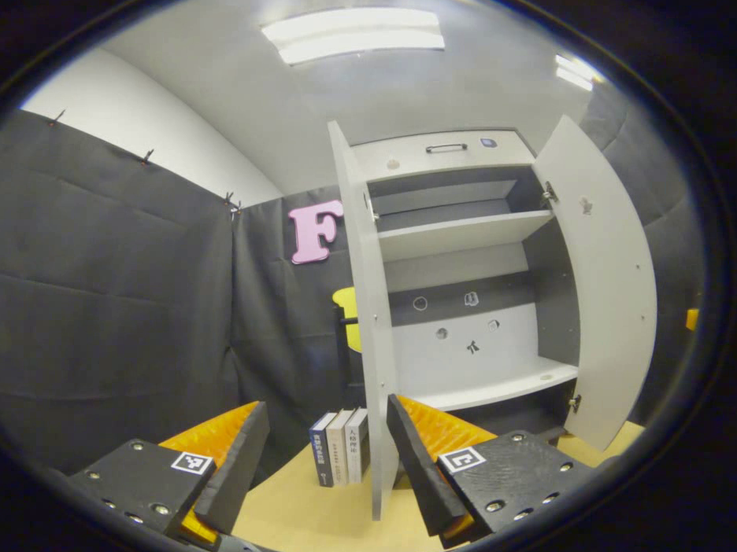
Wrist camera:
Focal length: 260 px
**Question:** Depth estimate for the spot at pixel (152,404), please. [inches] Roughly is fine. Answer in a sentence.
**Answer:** From the lens, the spot at pixel (152,404) is about 20 inches away.

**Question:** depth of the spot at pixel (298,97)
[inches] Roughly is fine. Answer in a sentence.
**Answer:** The photo places the spot at pixel (298,97) at a depth of 65 inches.

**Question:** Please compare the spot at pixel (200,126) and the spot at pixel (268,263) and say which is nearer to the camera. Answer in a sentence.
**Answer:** Checking the spot at pixel (200,126) against the spot at pixel (268,263), the one with less depth is the spot at pixel (268,263).

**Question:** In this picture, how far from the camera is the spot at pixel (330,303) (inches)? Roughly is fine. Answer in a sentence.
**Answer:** As far as I can tell, the spot at pixel (330,303) is 35 inches from the camera.

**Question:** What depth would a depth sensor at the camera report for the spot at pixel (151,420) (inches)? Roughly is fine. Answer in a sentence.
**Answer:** The camera is separated from the spot at pixel (151,420) by 18 inches.

